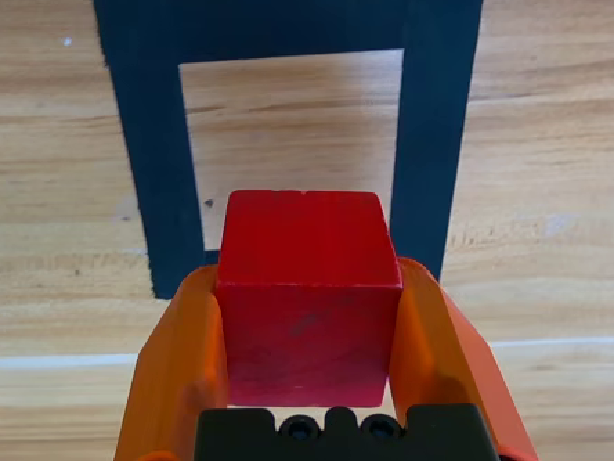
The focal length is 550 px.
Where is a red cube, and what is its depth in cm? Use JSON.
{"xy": [309, 285], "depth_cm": 11.4}
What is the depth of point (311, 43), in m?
0.15
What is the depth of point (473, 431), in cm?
7.6
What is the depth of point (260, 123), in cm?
16.1
